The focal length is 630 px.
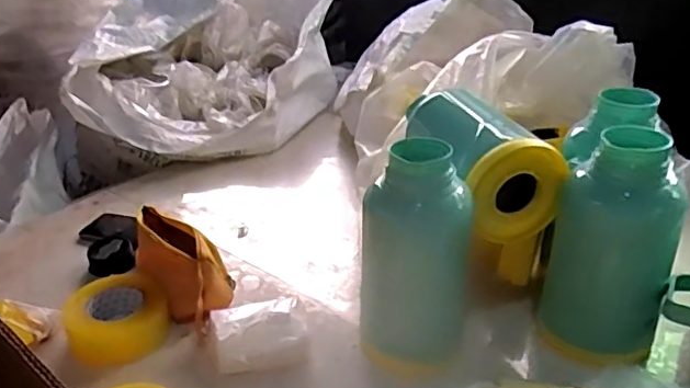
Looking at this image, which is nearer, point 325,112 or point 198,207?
point 198,207

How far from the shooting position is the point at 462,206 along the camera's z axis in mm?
703

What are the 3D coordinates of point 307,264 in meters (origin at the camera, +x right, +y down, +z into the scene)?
(-0.059, 0.110, 0.966)

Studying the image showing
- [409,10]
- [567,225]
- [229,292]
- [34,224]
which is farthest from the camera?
[409,10]

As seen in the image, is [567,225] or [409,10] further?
[409,10]

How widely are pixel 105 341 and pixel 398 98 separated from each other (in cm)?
65.8

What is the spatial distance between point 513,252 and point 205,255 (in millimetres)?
405

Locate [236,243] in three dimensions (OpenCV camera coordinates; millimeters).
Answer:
(-180, 83, 1026)

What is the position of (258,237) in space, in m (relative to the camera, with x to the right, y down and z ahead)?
(-0.145, 0.072, 1.038)

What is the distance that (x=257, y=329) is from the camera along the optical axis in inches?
29.77

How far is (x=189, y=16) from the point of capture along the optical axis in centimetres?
155.5

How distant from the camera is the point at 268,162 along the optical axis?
135.1 cm

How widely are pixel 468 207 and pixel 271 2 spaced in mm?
1260

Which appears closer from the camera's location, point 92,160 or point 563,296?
point 563,296

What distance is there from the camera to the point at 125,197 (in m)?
1.208

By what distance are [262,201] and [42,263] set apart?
1.305ft

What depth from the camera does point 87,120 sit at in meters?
1.298

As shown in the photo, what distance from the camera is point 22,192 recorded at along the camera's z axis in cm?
115.5

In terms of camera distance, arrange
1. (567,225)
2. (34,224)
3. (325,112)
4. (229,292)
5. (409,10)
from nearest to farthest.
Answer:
1. (567,225)
2. (229,292)
3. (34,224)
4. (409,10)
5. (325,112)

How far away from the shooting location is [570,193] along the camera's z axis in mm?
739

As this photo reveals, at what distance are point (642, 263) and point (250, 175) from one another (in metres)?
0.814

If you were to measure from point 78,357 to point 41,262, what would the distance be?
1.066ft

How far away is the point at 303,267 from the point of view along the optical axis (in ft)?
3.144
